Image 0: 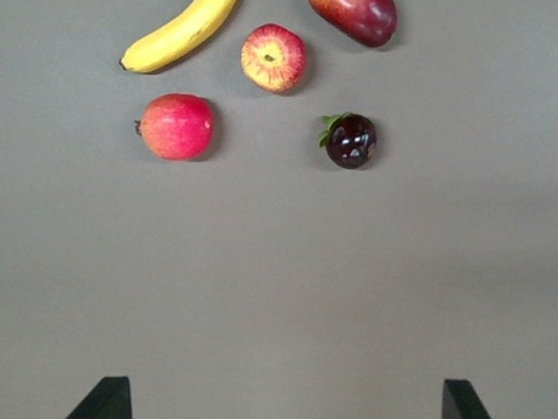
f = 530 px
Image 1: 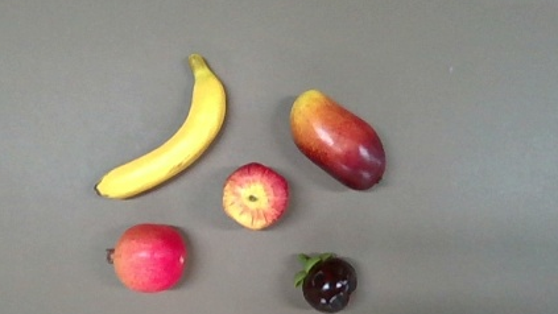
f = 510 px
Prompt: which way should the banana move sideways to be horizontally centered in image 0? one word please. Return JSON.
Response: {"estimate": "right"}

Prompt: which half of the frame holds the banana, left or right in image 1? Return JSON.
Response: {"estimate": "left"}

